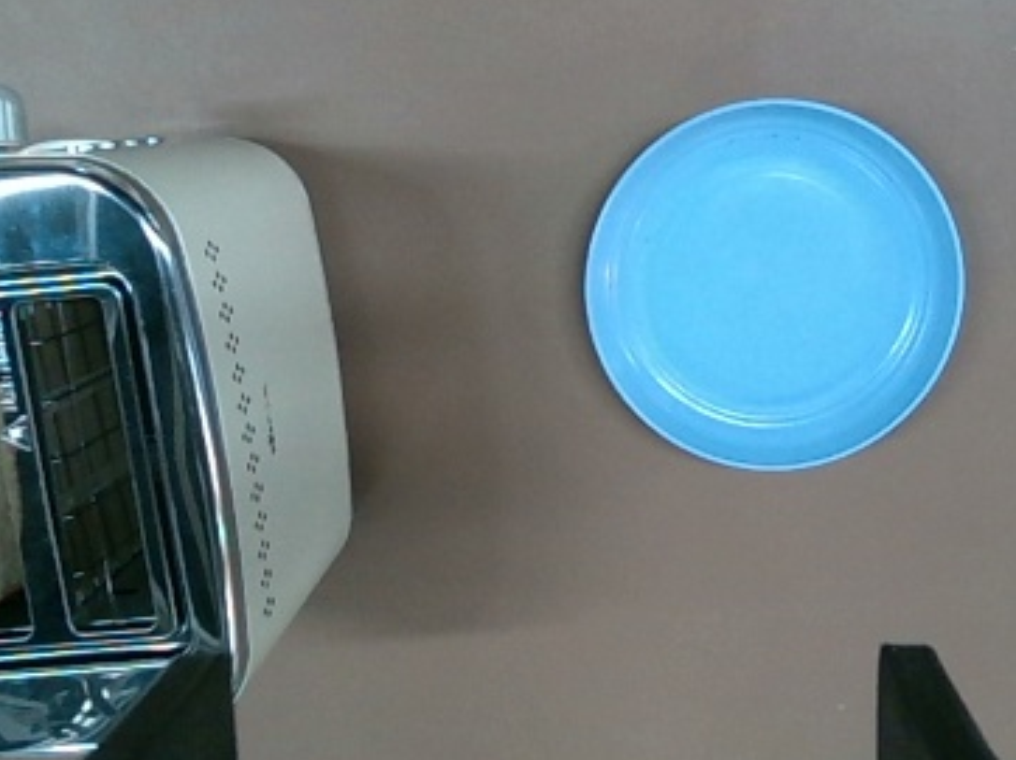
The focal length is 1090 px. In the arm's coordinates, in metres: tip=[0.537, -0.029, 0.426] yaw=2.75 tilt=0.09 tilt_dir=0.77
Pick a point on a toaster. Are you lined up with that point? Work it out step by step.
Toaster: pixel (133, 287)
Spot straight below the gripper: (641, 240)
Error right in the image ≈ -0.190 m
Error up in the image ≈ 0.010 m (as if seen from straight overhead; perspective puts the point's pixel below the landing spot)
Image right, in the arm's axes = (cos(yaw), sin(yaw)) = (cos(2.75), sin(2.75)) = (-0.924, 0.382)
Image up, in the arm's axes = (-sin(yaw), cos(yaw)) = (-0.382, -0.924)
Move = error right * image right + error up * image up = -0.190 * (-0.924, 0.382) + 0.010 * (-0.382, -0.924) = (0.172, -0.082) m
Goal = tip + move = (0.537, -0.029) + (0.172, -0.082) = (0.709, -0.111) m
Distance to move = sqrt(0.172^2 + (-0.082)^2) = 0.191 m
Lined up (within 0.02 m)? 0.191 >= 0.02, so no
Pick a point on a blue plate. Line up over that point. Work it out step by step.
Blue plate: pixel (776, 267)
Spot straight below the gripper: (641, 240)
Error right in the image ≈ 0.073 m
Error up in the image ≈ -0.016 m
Image right, in the arm's axes = (cos(yaw), sin(yaw)) = (cos(2.75), sin(2.75)) = (-0.924, 0.382)
Image up, in the arm's axes = (-sin(yaw), cos(yaw)) = (-0.382, -0.924)
Move = error right * image right + error up * image up = 0.073 * (-0.924, 0.382) + (-0.016) * (-0.382, -0.924) = (-0.061, 0.043) m
Goal = tip + move = (0.537, -0.029) + (-0.061, 0.043) = (0.476, 0.014) m
Distance to move = sqrt((-0.061)^2 + 0.043^2) = 0.075 m
Lined up before moving (within 0.02 m)? 0.075 >= 0.02, so no
